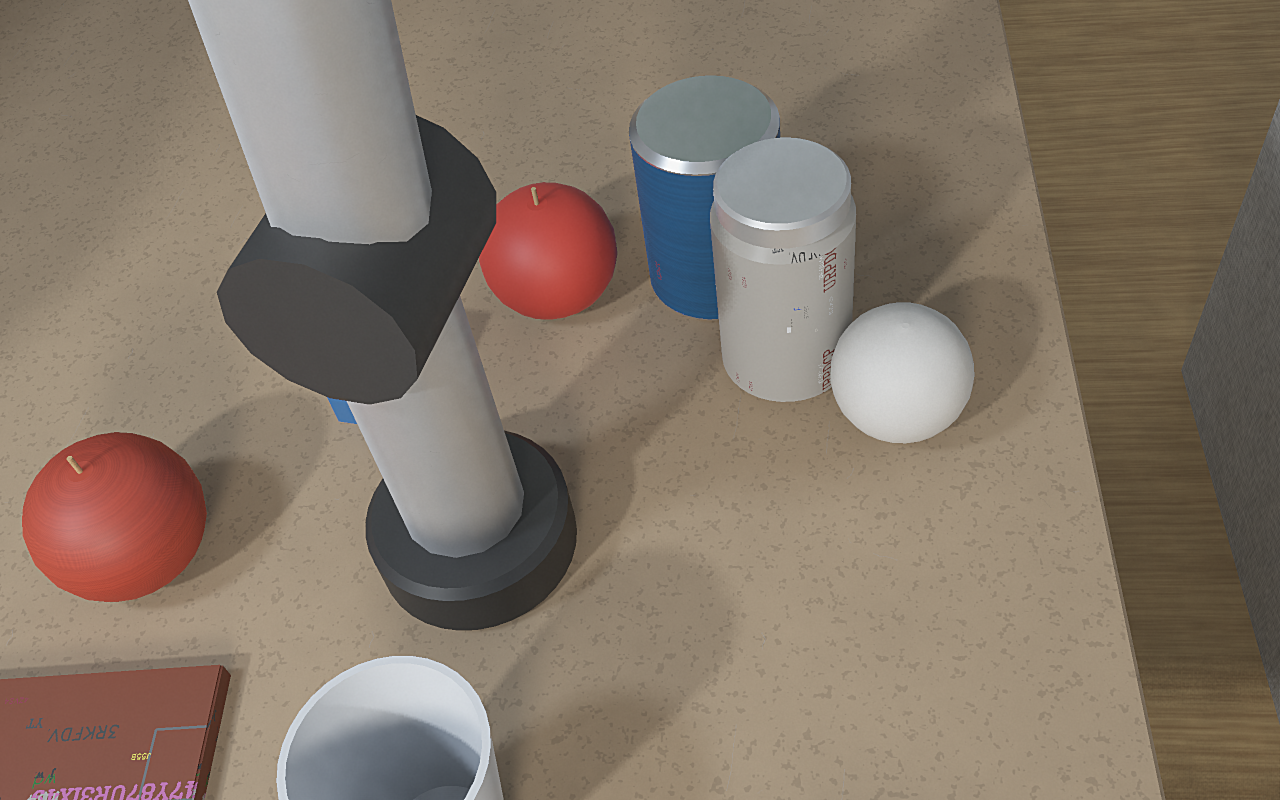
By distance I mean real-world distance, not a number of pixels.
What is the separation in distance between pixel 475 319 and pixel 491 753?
307 millimetres

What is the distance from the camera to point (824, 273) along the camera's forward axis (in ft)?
1.789

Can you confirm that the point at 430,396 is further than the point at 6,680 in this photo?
No

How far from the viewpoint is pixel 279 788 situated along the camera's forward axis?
0.419 metres

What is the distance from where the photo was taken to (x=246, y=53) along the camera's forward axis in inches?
13.12

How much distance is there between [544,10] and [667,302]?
0.311 metres

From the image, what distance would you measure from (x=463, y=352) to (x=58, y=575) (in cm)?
23.1

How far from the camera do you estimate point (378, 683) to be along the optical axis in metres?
0.451

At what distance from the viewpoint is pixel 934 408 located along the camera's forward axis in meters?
0.551

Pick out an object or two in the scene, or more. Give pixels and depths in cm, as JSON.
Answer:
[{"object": "can", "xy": [684, 174], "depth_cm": 57.5}]

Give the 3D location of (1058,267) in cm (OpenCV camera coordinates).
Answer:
(56.4, -17.9, 164.2)

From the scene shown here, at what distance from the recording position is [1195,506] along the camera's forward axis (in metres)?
1.391

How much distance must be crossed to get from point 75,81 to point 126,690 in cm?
51.4

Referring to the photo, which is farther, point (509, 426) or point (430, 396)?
point (509, 426)

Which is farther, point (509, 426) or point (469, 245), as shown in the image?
point (509, 426)

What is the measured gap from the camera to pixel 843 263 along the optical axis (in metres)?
0.551

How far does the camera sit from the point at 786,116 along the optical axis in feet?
2.486

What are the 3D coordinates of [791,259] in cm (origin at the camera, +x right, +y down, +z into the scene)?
(6.6, -6.2, 53.4)
